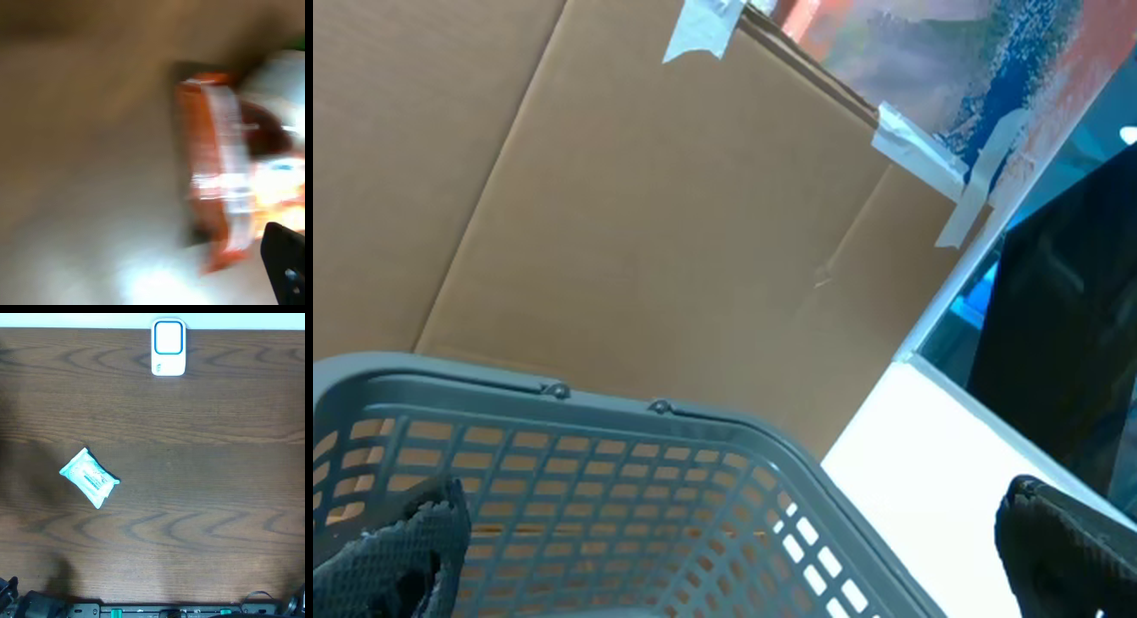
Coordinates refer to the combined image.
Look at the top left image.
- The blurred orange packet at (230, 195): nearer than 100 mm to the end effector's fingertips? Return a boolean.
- false
